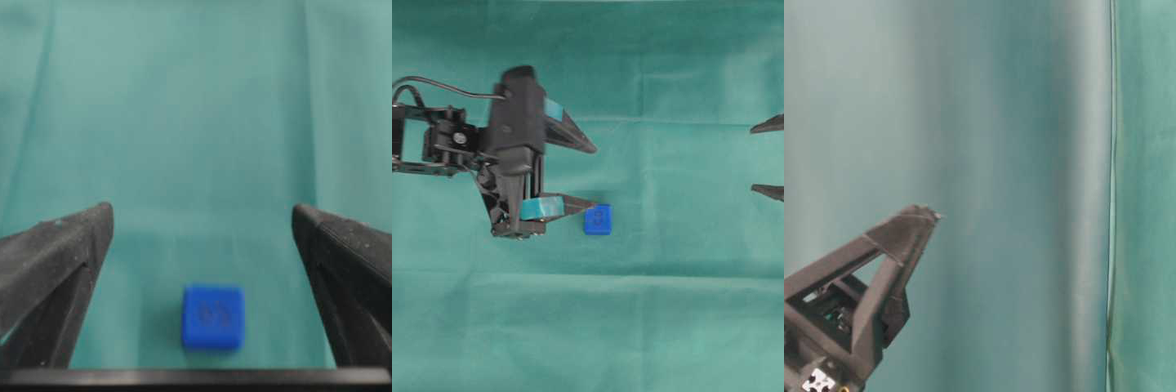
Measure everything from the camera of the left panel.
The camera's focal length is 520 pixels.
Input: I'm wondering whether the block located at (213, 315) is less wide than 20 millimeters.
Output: Nope
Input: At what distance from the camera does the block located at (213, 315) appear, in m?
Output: 0.321 meters
